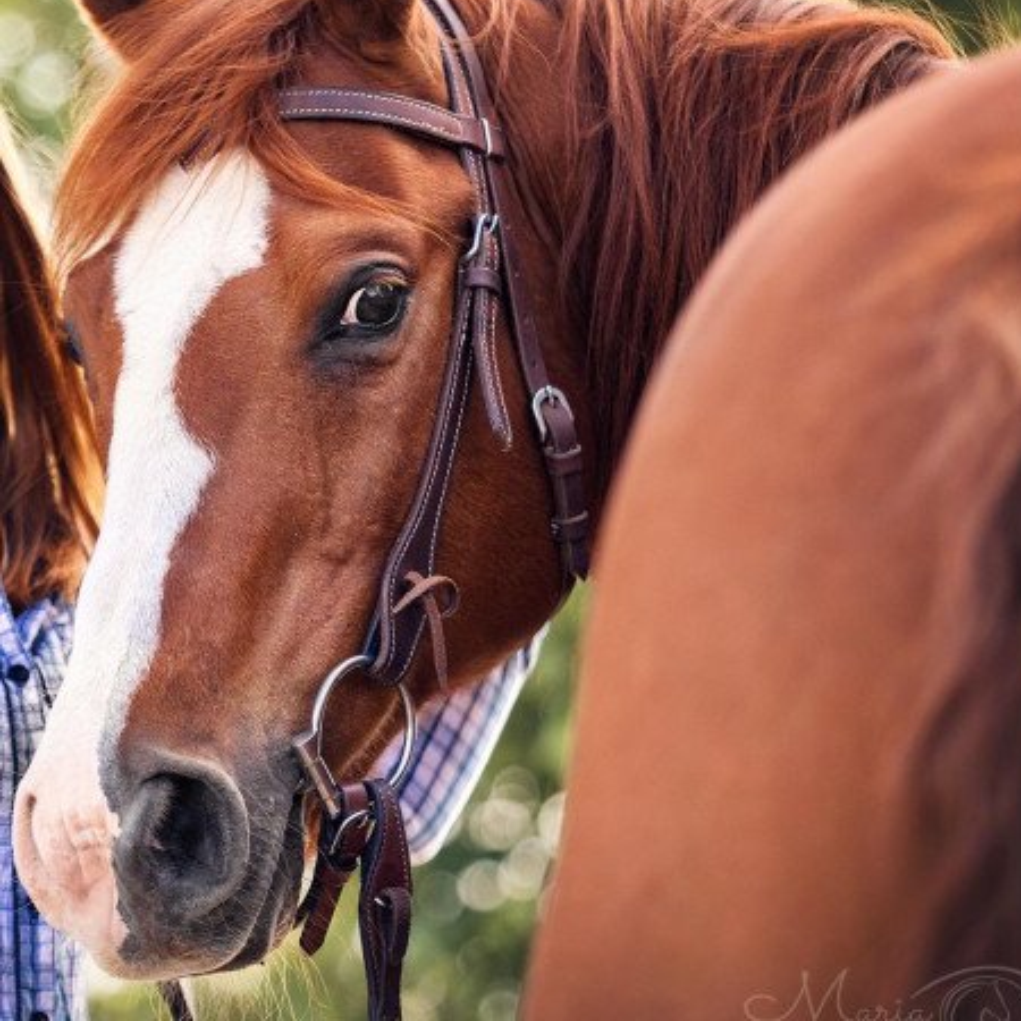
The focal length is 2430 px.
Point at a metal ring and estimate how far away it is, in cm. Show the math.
Pixel: (404, 711)
Endpoints: (327, 674), (414, 756)
Size in the image = √((414 − 327)² + (756 − 674)²) = 120 px
Actual size ≈ 6.4 cm
Distance = focal length × actual size / size in the image = 2430 × 6.4 / 120 = 129.6 cm
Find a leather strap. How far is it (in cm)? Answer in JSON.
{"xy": [470, 334], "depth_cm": 137.7}
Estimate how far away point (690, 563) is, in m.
0.889
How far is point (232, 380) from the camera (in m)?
1.290
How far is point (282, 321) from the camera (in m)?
1.307
